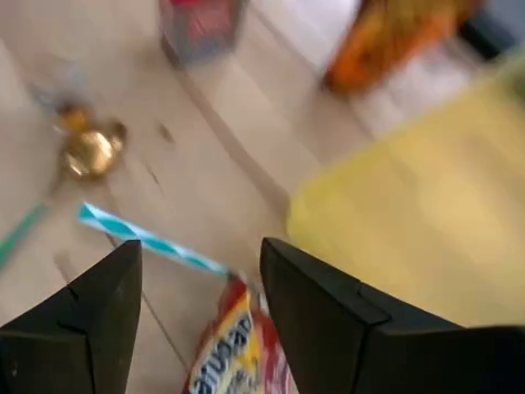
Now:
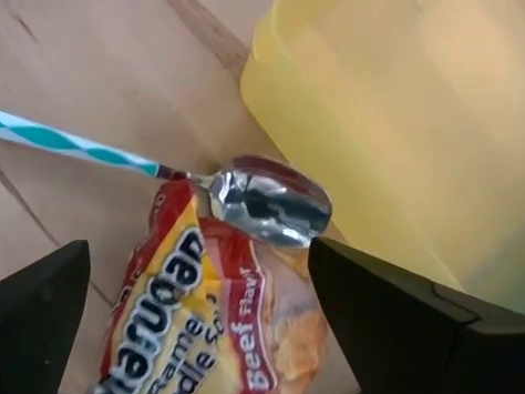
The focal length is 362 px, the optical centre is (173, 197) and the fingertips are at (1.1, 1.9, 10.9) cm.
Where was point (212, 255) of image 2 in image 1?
[257, 333]
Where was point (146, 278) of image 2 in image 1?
[215, 339]
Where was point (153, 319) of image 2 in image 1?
[217, 364]
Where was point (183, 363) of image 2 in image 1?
out of view
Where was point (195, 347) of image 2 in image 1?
[241, 388]
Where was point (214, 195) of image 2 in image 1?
[262, 294]
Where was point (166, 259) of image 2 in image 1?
[228, 329]
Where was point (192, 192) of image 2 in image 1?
[247, 290]
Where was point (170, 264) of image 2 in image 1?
[230, 332]
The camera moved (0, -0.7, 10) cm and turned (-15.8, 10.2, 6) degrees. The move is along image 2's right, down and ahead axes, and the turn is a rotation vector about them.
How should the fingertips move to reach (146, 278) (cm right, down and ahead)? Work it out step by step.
Match in image 1: (215, 339)
Lens distortion: small
Corrected for the turn = (215, 339) rotated by (15.8, -10.2, -6) degrees = (158, 231)
Disparity in y = 231 − 278 = -47 px
Pixels from centre = 231 − 197 = 34 px
Depth = (focal length × move down − pixels from centre × move ahead) / disparity = (362 × (-0.7) − 34 × 10) / (-47) = (-253.4 − 340) / (-47) = -593.4 / (-47) = 12.6 cm
Right of the camera = (x − centre x) × depth / focal length = (146 − 173) × 12.6 / 362 = -0.9 cm
Down from the camera = (y − centre y) × depth / focal length = (278 − 197) × 12.6 / 362 = 2.8 cm
From the fingertips = (right, down, depth) − fingertips = (-0.9, 2.8, 12.6) − (1.1, 1.9, 10.9) = (-2.0, 0.9, 1.7) cm
Would the fingertips close on that exact spot? maybe
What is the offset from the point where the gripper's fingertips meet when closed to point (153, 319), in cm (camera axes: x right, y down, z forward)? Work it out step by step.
Match in image 1: (217, 364)
Lens distortion: small
Corrected for the turn = (217, 364) rotated by (15.8, -10.2, -6) degrees = (162, 252)
Disparity in y = 252 − 319 = -67 px
Pixels from centre = 252 − 197 = 55 px
Depth = (focal length × move down − pixels from centre × move ahead) / disparity = (362 × (-0.7) − 55 × 10) / (-67) = (-253.4 − 550) / (-67) = -803.4 / (-67) = 12.0 cm
Right of the camera = (x − centre x) × depth / focal length = (153 − 173) × 12.0 / 362 = -0.7 cm
Down from the camera = (y − centre y) × depth / focal length = (319 − 197) × 12.0 / 362 = 4.0 cm
From the fingertips = (right, down, depth) − fingertips = (-0.7, 4.0, 12.0) − (1.1, 1.9, 10.9) = (-1.8, 2.1, 1.1) cm
Would the fingertips close on that exact spot? no
